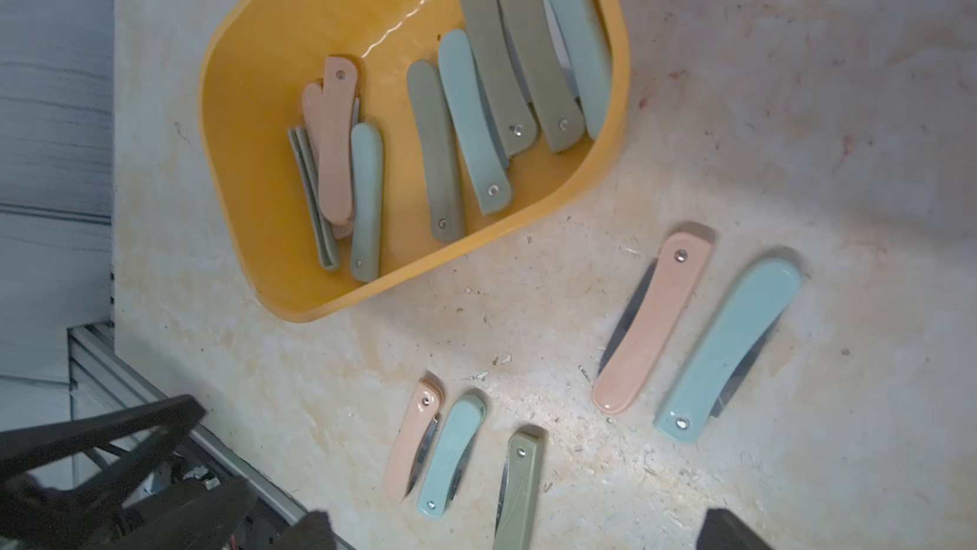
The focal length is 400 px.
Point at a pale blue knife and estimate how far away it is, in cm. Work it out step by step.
Location: (723, 357)
Edge pixels: (672, 438), (783, 259)
Span in pixels = sqrt((783 - 672)^2 + (438 - 259)^2) = 211 px
Real span: about 9.6 cm
Depth = focal length * real span / span in pixels = 400 * 9.6 / 211 = 18.2 cm
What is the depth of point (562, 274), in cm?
22.8
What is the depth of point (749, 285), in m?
0.18
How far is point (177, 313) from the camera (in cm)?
40.3
